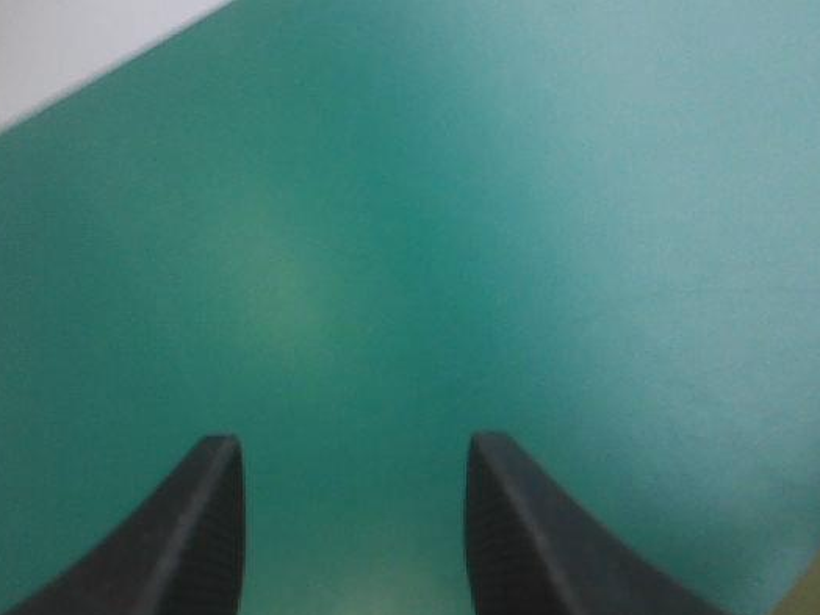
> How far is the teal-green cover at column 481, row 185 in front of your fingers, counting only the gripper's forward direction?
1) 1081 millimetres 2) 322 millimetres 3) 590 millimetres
2
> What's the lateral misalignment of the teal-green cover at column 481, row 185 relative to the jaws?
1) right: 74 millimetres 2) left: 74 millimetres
1
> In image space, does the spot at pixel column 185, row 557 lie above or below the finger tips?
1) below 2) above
1
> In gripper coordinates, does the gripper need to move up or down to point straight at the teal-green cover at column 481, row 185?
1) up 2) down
2
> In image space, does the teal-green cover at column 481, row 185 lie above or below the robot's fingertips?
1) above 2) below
1
